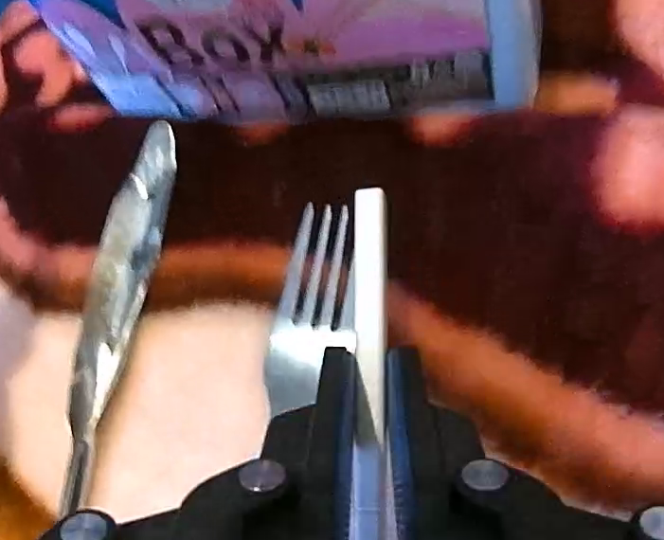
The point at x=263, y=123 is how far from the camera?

about 0.201m

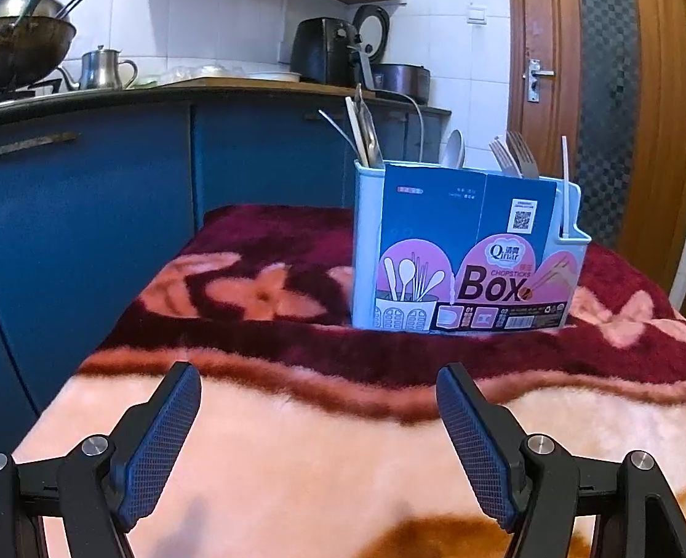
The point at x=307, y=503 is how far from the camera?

about 0.141m

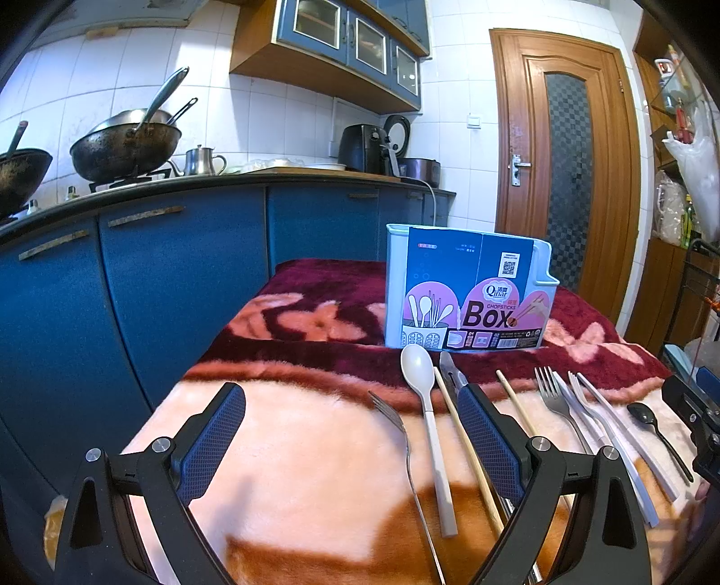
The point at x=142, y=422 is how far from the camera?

about 0.438m

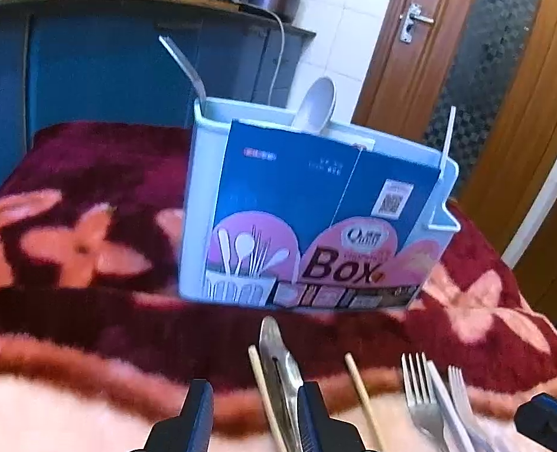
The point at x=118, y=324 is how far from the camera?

about 0.186m

